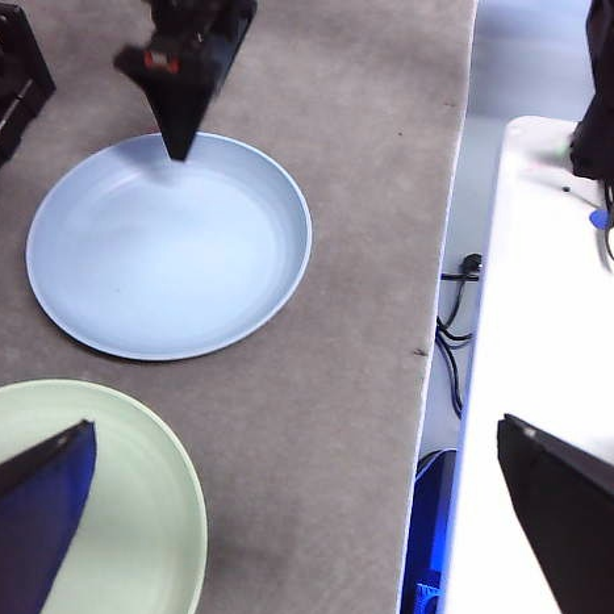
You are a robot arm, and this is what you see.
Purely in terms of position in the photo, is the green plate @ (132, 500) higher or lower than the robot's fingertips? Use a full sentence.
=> The green plate @ (132, 500) is lower in the photo.
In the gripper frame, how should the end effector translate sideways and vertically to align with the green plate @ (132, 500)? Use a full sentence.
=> Aligning the claw with the green plate @ (132, 500) in the gripper's frame takes 9.7 cm left and 15.2 cm down.
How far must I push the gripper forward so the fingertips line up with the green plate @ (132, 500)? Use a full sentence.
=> The axial distance from the jaws to the green plate @ (132, 500) is 17.6 cm.
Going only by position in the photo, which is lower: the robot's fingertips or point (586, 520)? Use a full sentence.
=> Point (586, 520) is lower in the photo.
